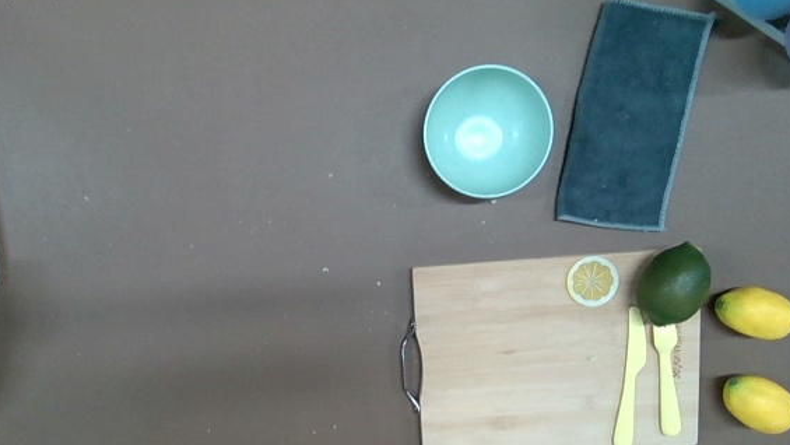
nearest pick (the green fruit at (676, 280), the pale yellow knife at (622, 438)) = the green fruit
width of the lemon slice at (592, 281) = 59 mm
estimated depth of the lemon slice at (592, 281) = 618 mm
